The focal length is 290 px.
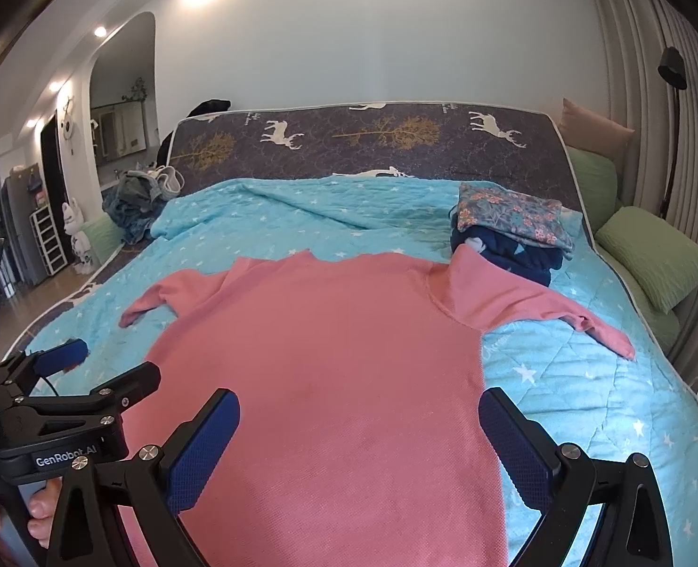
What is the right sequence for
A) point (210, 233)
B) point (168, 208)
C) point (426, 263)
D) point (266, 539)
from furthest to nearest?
point (168, 208), point (210, 233), point (426, 263), point (266, 539)

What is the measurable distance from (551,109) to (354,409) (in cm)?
160.0

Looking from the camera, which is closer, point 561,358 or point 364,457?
point 364,457

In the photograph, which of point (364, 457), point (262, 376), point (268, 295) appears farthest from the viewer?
point (268, 295)

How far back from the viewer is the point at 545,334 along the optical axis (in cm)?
30.9

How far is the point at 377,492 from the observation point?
0.163 metres

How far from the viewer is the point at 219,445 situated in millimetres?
84

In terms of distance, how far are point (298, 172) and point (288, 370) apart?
101.2cm

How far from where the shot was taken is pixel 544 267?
1.331ft

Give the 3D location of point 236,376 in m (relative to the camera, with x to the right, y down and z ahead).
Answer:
(-0.114, 0.091, 0.264)

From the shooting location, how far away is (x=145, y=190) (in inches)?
41.13

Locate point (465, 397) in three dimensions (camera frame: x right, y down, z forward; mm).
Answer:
(100, 98, 223)

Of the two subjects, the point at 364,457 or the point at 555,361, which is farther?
the point at 555,361

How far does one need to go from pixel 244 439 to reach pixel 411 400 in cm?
14.5

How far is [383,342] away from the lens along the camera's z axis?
0.296m

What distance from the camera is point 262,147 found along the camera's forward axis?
121.9 cm

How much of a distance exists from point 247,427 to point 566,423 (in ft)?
0.954

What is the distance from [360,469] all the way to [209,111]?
170.7cm

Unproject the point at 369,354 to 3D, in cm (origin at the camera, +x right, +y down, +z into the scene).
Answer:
(2.1, 7.1, 28.2)

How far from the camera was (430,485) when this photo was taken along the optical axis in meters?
0.162

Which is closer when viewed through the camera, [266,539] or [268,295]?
[266,539]

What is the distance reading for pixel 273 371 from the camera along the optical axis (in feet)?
0.883

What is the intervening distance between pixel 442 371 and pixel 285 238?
0.467 metres
